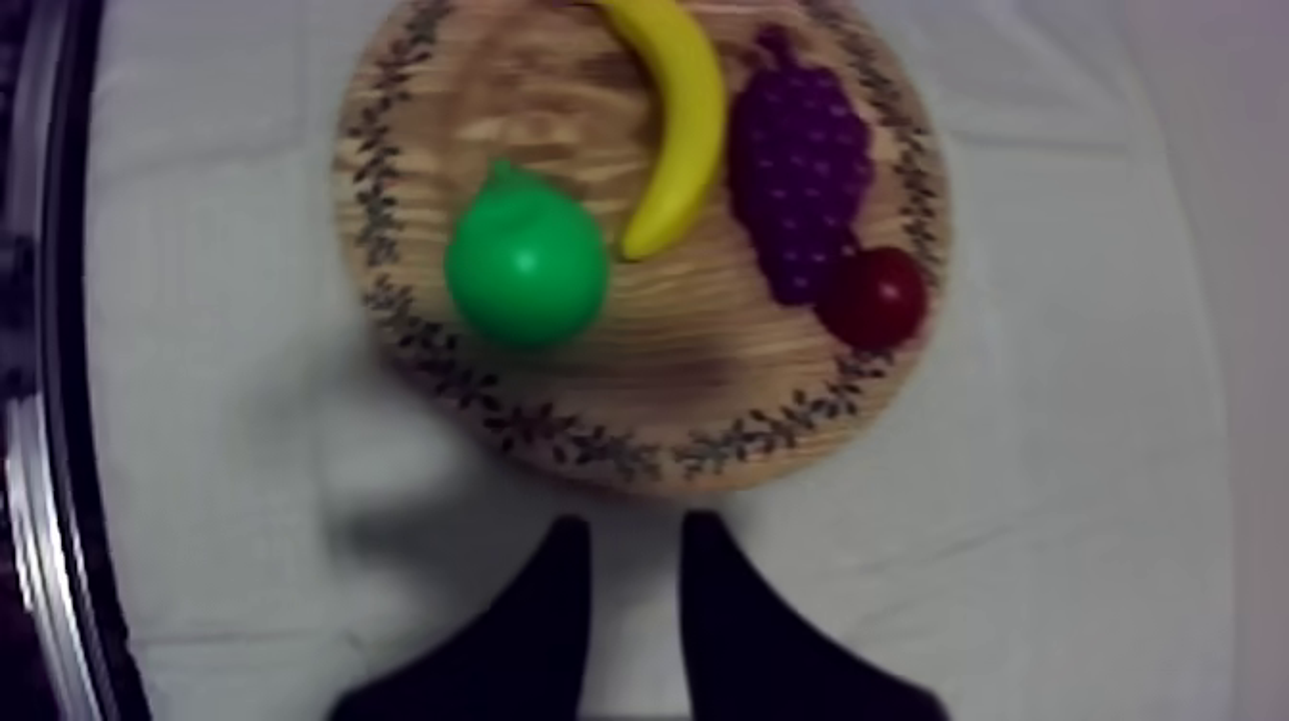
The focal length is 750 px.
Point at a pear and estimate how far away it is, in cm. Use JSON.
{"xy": [526, 267], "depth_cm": 26.2}
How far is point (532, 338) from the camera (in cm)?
27.6
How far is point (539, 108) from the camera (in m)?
0.328
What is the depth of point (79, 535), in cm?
25.7
